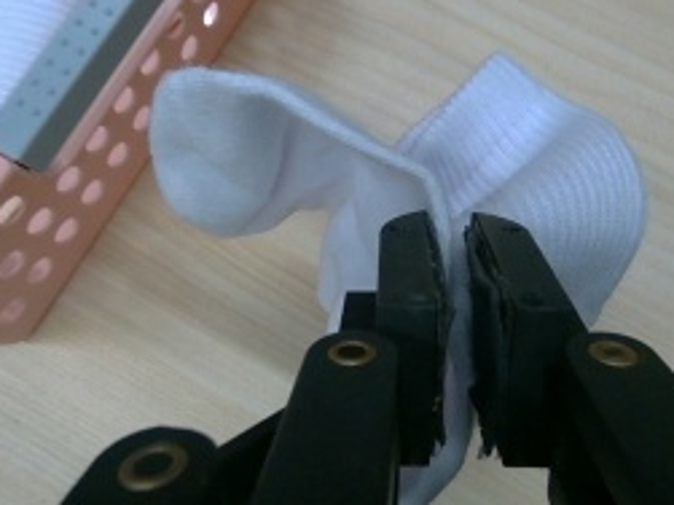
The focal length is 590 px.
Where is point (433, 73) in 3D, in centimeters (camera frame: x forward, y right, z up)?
(22.3, 3.8, 7.0)

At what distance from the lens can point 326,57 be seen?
22.8 centimetres

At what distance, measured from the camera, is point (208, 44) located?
218 mm

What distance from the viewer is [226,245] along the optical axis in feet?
0.720

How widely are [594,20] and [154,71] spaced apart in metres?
0.169

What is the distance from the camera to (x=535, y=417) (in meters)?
0.076

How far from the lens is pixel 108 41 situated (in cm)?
14.6

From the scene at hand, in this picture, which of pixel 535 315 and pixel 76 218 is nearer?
pixel 535 315

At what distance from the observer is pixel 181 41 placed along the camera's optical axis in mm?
200

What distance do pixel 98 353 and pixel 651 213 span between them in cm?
20.8

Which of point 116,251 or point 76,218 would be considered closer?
point 76,218

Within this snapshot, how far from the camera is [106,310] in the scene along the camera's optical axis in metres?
0.219

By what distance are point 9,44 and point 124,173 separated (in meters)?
0.057

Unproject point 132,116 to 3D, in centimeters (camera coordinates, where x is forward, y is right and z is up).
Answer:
(19.8, -6.6, 4.5)

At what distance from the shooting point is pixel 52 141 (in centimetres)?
14.9

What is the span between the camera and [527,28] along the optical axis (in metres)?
0.223

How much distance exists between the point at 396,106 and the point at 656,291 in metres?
0.119

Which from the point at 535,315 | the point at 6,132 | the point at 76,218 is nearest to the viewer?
the point at 535,315

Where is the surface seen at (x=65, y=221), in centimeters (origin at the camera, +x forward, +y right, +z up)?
(19.9, -8.7, 1.0)

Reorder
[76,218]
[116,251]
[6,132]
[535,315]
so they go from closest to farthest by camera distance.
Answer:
[535,315]
[6,132]
[76,218]
[116,251]

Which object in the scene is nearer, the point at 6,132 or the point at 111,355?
the point at 6,132

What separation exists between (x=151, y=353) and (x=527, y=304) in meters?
0.170
